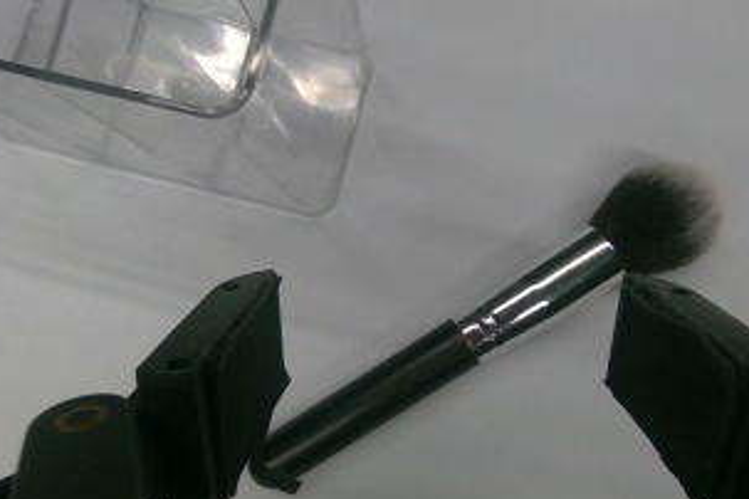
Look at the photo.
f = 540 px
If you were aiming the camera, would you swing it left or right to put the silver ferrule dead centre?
right
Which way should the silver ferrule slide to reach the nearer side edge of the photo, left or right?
right
